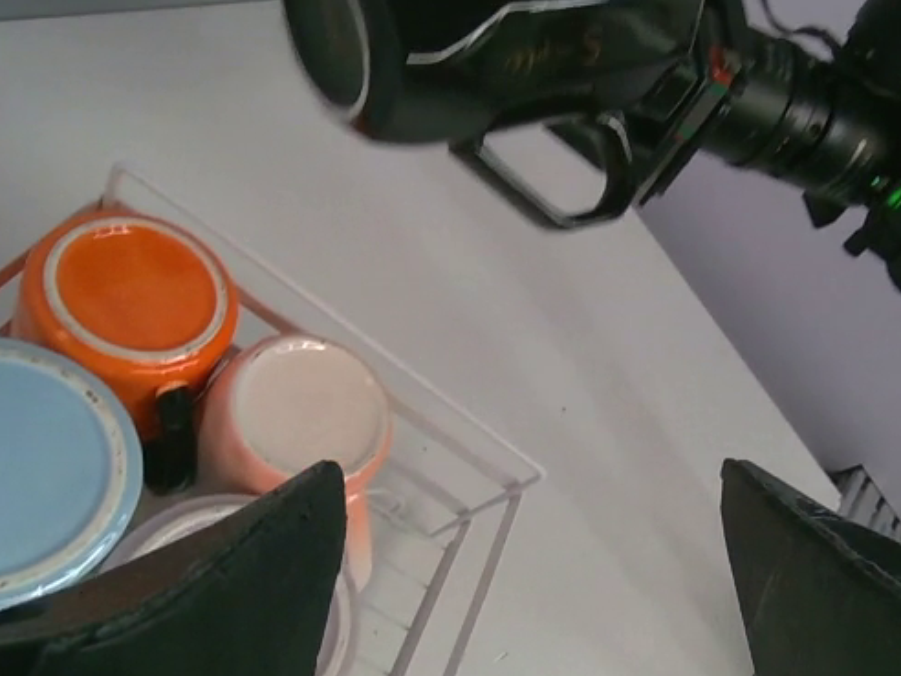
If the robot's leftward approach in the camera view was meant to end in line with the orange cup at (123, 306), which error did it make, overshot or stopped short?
stopped short

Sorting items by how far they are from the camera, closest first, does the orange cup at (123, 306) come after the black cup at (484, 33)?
yes

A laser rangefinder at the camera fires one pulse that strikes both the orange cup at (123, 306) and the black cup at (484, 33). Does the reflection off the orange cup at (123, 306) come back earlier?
no

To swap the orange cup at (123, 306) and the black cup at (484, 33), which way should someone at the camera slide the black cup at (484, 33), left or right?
left

